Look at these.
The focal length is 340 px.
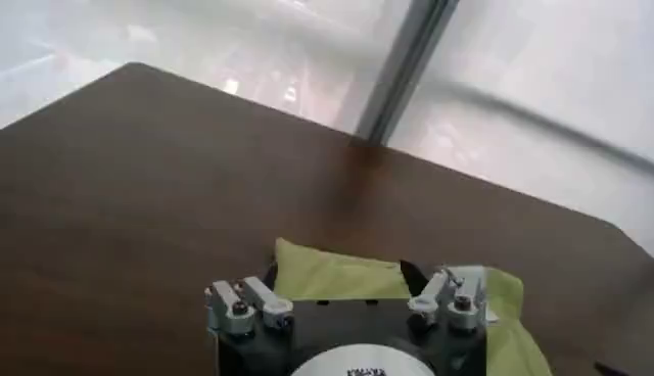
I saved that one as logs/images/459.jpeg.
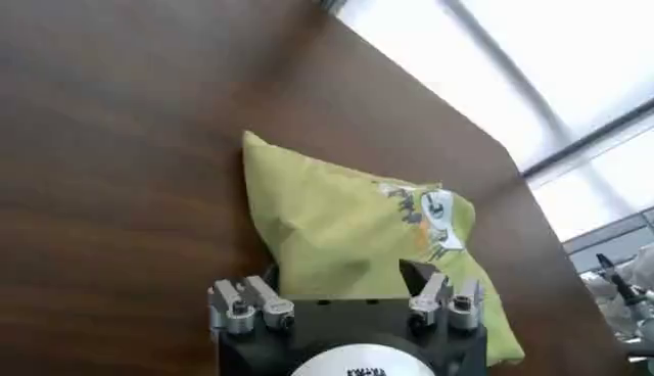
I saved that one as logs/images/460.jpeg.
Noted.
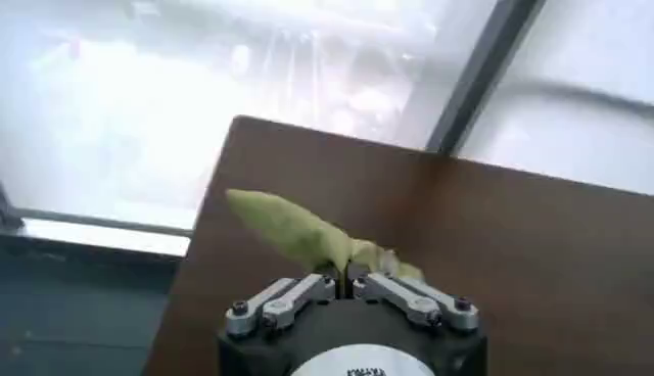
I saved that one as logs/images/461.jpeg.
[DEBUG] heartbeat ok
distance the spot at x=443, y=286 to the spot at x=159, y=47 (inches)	30
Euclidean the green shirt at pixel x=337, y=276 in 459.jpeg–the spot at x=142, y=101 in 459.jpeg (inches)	17
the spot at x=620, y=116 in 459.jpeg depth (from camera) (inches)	34
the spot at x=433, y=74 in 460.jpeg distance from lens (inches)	38
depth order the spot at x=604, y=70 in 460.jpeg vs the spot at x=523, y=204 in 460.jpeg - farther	spot at x=604, y=70 in 460.jpeg
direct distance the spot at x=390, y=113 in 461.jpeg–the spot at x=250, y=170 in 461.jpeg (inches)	18
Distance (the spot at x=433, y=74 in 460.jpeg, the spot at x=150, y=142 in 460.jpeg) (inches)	35
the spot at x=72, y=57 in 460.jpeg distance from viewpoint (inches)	8
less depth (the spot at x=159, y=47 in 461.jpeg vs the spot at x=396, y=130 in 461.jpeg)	spot at x=159, y=47 in 461.jpeg
